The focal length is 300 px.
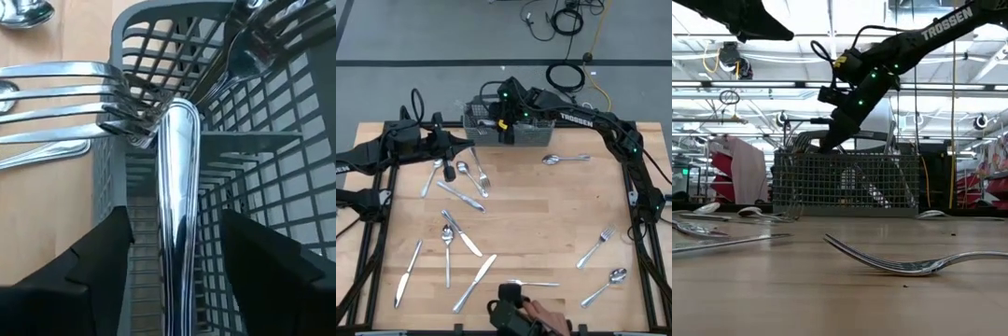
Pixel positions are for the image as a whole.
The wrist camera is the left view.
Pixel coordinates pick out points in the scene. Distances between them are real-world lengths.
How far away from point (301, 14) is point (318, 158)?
5.8 cm

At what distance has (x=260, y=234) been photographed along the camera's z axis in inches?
3.42

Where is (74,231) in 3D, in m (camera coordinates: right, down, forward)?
(-0.071, 0.048, 0.221)

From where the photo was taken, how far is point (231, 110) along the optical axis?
0.193 meters

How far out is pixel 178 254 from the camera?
9.9 centimetres

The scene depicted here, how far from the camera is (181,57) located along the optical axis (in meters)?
0.161

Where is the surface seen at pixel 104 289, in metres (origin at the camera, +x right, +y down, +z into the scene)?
(-0.015, 0.028, 0.069)

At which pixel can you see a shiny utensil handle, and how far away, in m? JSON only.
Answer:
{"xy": [176, 200], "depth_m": 0.103}

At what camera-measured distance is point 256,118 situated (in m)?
0.175

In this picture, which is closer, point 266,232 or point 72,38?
point 266,232

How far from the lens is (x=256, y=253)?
3.04 inches

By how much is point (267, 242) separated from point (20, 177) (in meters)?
0.196

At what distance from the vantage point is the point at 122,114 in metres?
0.110

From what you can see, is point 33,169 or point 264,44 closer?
point 264,44

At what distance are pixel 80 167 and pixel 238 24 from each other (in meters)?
0.161

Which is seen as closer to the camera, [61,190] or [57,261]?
[57,261]

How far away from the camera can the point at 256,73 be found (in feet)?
0.447

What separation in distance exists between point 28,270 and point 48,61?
0.173 metres
